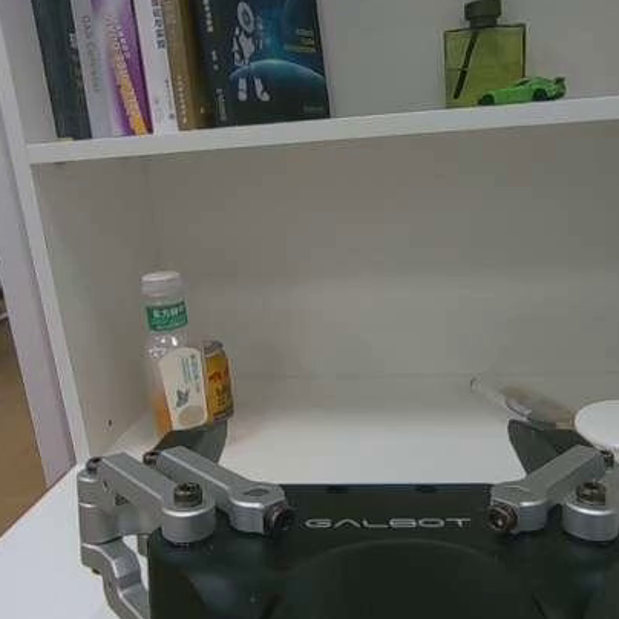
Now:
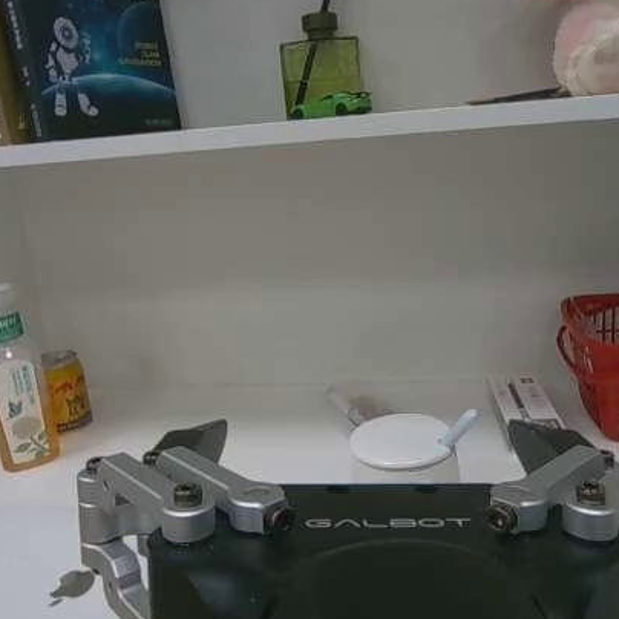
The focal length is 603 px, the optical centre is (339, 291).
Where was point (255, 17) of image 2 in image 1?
[411, 5]
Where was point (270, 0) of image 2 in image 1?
out of view
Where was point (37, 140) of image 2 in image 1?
[218, 124]
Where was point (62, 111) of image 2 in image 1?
[243, 95]
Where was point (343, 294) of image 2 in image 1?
[485, 285]
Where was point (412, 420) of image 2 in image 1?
out of view
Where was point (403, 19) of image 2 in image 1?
[565, 7]
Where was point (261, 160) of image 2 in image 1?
[408, 149]
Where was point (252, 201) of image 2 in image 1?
[395, 191]
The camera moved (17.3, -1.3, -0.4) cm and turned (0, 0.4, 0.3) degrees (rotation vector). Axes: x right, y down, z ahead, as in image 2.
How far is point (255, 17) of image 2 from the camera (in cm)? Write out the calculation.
Same point in image 1: (411, 5)
Lens distortion: small
Corrected for the turn = (411, 5) rotated by (0, -0.4, -0.3) degrees = (405, 5)
Disparity in x = 405 - 255 = 150 px
Pixels from centre = 405 - 339 = 66 px
Depth = (focal length * move right - pixels from centre * move ahead) / disparity = (603 * 17.3 - 66 * (-0.4)) / 150 = (10431.9 - (-26.4)) / 150 = 10458.3 / 150 = 69.7 cm
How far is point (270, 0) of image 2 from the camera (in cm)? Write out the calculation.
Same point in image 1: out of view, so can't triangulate
Estimated depth ~ 68.5 cm
